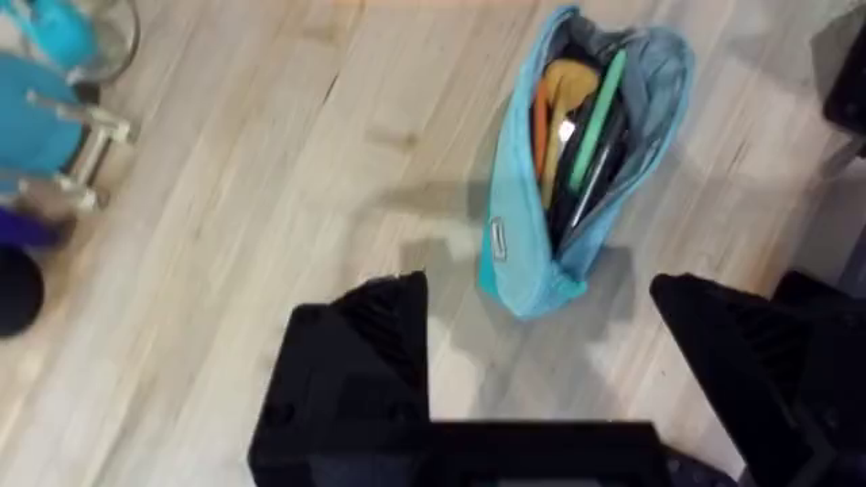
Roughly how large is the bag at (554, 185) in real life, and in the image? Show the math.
Real size ≈ 22.2 cm
Edges: (498, 299), (633, 30)
Size in the image = √((633 - 498)² + (299 - 30)²) = 301 px
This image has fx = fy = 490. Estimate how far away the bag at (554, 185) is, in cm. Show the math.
Distance = focal length · real size / size in the image = 490 · 22.2 / 301 = 36.1 cm
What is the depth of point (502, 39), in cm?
41.8
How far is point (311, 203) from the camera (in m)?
0.430
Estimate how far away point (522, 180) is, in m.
0.323
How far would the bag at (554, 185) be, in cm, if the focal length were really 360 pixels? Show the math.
Distance = focal length · real size / size in the image = 360 · 22.2 / 301 = 26.6 cm
